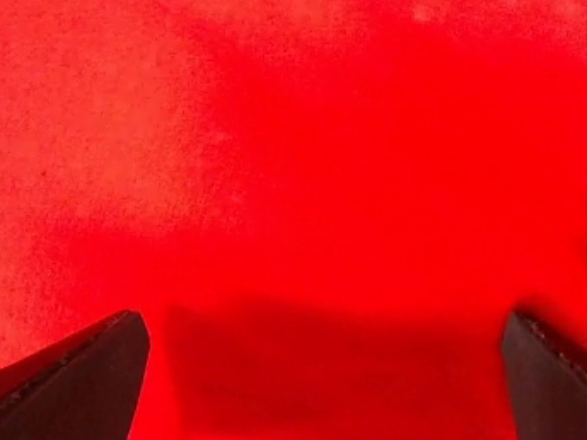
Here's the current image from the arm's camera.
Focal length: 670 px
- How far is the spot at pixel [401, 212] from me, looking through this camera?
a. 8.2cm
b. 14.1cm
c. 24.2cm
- b
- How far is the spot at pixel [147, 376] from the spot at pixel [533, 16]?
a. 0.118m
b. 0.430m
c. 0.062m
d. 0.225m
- a
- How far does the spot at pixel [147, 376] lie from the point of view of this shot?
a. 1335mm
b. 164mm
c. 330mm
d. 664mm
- b
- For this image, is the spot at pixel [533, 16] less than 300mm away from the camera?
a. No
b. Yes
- b
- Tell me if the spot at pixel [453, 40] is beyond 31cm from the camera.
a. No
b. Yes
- a
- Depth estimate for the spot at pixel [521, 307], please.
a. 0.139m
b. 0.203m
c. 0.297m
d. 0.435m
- a
